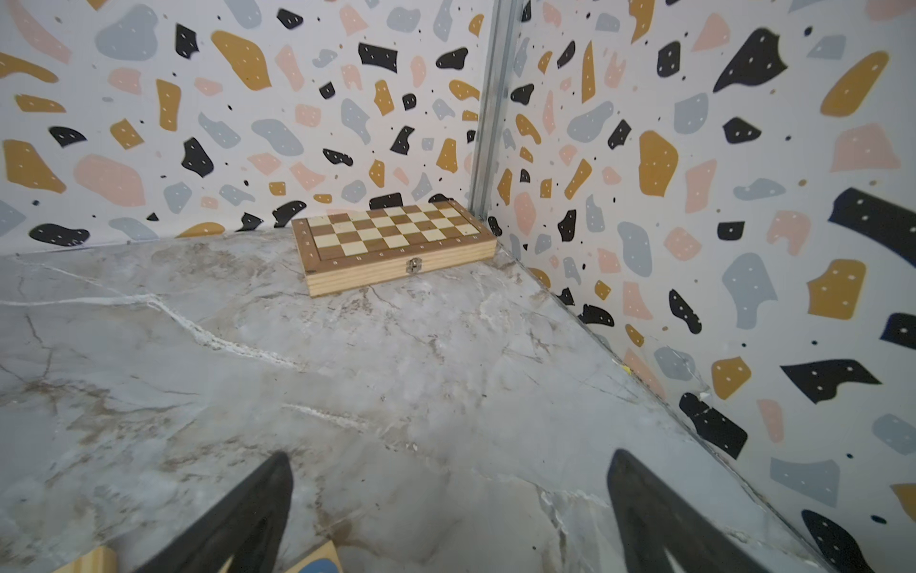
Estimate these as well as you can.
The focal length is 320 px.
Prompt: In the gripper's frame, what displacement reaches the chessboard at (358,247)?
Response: left by 11.1 centimeters, down by 4.3 centimeters, forward by 28.7 centimeters

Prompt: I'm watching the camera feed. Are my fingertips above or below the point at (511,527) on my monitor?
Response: above

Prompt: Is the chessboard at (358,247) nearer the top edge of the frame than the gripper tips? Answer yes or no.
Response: yes

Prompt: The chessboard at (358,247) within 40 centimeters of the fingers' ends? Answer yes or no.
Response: yes

